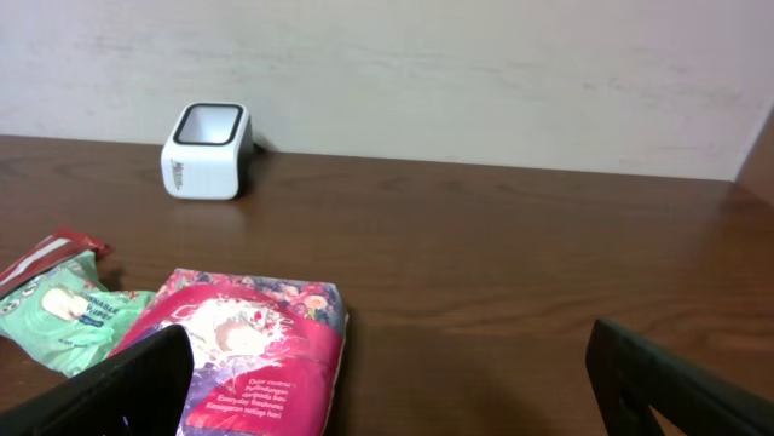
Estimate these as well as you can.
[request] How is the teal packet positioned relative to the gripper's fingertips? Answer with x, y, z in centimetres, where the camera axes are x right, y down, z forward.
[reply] (-20.9, 3.4, 16.3)
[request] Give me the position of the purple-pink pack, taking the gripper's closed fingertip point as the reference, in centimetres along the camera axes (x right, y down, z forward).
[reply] (-7.0, 2.9, 13.4)
